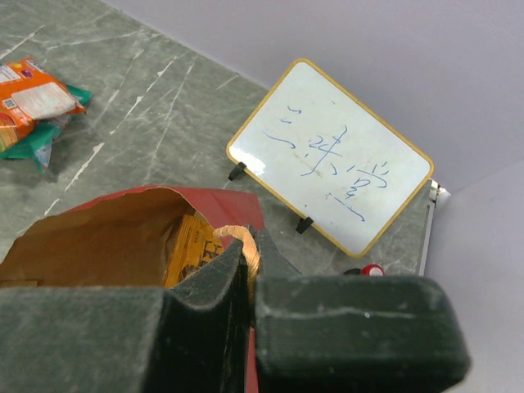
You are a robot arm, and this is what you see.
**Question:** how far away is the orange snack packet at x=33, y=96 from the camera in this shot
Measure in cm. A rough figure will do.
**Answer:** Somewhere near 45 cm.

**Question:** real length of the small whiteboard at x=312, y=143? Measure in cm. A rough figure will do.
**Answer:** 30 cm, roughly.

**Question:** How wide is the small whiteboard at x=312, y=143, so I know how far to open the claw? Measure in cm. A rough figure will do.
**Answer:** Roughly 21 cm.

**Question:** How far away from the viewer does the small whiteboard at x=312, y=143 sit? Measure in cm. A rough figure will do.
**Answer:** Depth: 54 cm.

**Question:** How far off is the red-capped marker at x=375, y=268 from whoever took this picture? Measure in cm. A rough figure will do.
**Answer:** It's about 49 cm away.

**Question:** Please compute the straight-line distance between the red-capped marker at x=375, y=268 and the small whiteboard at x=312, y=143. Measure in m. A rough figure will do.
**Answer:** That's roughly 0.22 m.

